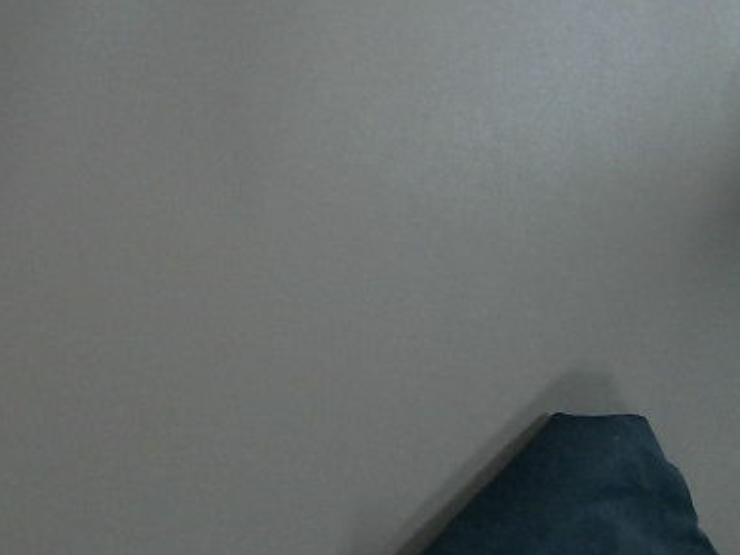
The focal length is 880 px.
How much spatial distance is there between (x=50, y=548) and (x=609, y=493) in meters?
0.184

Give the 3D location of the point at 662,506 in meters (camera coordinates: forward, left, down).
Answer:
(0.324, -0.104, 0.081)

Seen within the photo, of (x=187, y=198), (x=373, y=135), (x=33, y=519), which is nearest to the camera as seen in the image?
(x=33, y=519)

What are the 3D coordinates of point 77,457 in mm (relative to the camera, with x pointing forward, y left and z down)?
(257, 85, 52)

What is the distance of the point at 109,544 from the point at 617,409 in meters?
0.182

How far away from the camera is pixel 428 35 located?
0.309m

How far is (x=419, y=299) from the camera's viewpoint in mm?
301

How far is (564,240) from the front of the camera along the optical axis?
1.065 ft

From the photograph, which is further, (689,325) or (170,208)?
(689,325)

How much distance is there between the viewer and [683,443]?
1.115 ft

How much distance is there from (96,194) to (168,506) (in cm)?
9.6

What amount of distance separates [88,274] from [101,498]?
66 mm

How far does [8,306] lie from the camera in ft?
0.825

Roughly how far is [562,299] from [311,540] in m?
0.122

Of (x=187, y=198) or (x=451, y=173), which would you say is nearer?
(x=187, y=198)

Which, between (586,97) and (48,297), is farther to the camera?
(586,97)

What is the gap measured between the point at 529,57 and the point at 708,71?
0.082 meters

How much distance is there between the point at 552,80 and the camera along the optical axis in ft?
1.074

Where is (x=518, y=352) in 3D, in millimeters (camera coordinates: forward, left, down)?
(315, -52, 26)

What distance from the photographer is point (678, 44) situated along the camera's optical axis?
0.350 meters

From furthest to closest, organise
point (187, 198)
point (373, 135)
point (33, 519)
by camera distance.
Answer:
point (373, 135) → point (187, 198) → point (33, 519)

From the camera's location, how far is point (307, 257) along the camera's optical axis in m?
0.287

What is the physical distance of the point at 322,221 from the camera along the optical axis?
29.0 centimetres
